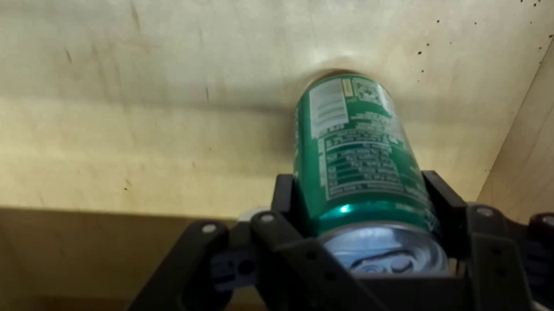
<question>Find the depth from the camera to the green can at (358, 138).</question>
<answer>Somewhere near 14.4 cm.</answer>
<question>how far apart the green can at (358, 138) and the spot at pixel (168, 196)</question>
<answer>Roughly 15.2 cm in a straight line.</answer>
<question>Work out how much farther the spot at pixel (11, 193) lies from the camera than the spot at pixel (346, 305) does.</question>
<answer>Just about 17.7 cm.</answer>
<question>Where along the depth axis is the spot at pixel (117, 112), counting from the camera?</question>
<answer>Maybe 21.3 cm.</answer>
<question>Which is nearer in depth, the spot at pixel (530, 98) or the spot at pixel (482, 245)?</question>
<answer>The spot at pixel (482, 245).</answer>
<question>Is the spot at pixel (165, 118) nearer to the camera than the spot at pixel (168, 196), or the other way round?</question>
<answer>It looks like the spot at pixel (165, 118) is nearer.</answer>
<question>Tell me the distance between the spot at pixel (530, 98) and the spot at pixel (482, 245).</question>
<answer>Somewhere around 13.1 cm.</answer>
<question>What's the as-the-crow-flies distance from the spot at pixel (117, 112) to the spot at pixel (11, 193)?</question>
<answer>It comes to 10.9 cm.</answer>
